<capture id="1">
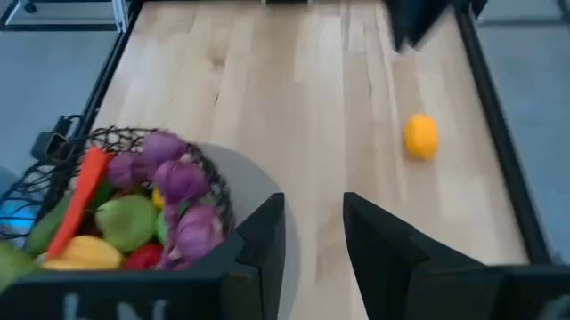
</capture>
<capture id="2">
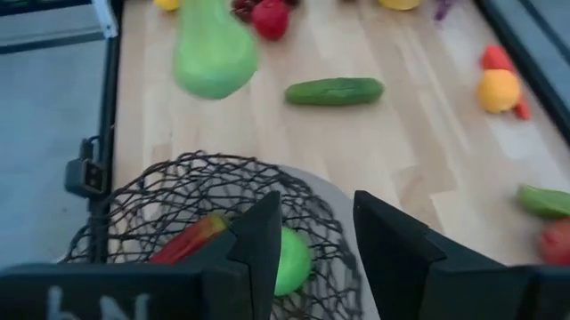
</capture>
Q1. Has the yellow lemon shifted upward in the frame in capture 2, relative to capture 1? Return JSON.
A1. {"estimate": "yes"}

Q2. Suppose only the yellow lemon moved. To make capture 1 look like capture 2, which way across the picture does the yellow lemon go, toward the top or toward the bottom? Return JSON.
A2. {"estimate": "toward the top"}

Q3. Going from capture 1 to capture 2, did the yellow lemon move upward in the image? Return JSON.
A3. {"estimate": "yes"}

